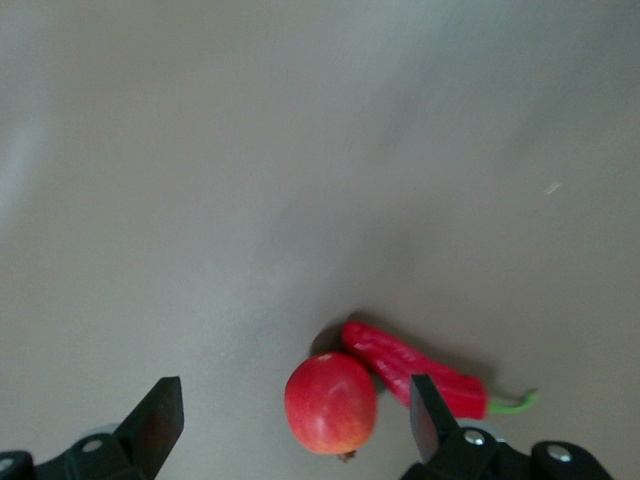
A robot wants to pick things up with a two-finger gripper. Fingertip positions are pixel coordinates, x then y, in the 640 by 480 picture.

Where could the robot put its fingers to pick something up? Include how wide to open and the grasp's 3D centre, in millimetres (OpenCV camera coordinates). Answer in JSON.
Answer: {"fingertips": [[298, 352], [380, 426]], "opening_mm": 86, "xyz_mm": [13, 112, 291]}

